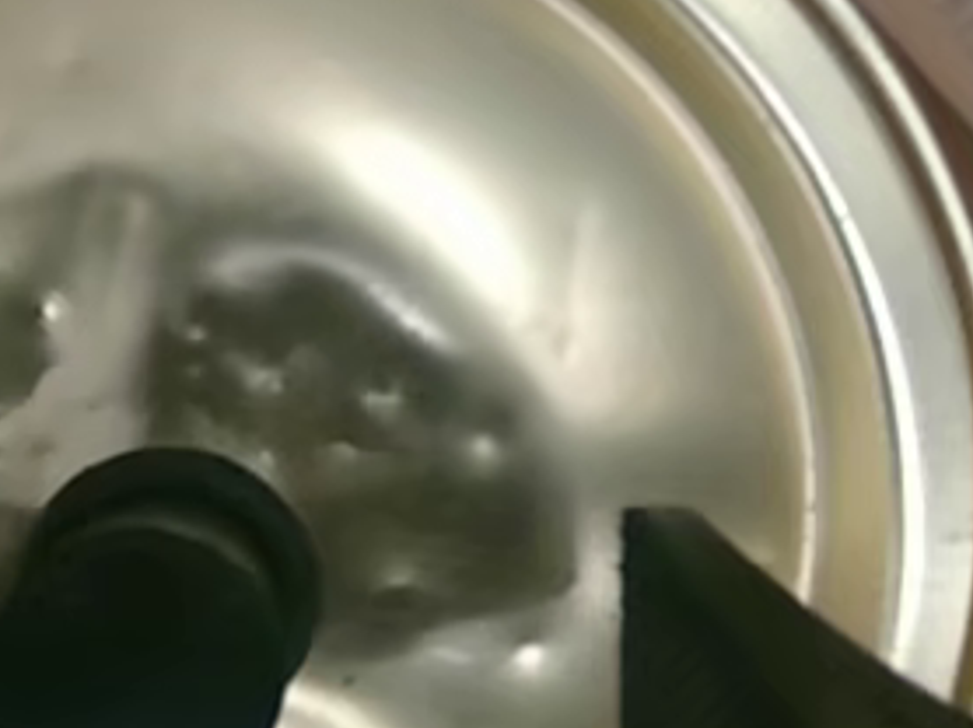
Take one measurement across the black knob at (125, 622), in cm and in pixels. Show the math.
Actual span ≈ 2.3 cm
Opposite edges: (19, 577), (280, 688)
Span in the image = √((280 - 19)² + (688 - 577)²) = 284 px
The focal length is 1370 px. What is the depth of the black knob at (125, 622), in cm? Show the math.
Depth = focal length · actual span / span in the image = 1370 · 2.3 / 284 = 11.1 cm
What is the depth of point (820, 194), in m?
0.138
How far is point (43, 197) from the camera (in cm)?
13.8
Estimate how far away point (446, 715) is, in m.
0.142
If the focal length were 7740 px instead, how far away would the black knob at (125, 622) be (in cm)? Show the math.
Depth = focal length · actual span / span in the image = 7740 · 2.3 / 284 = 62.7 cm
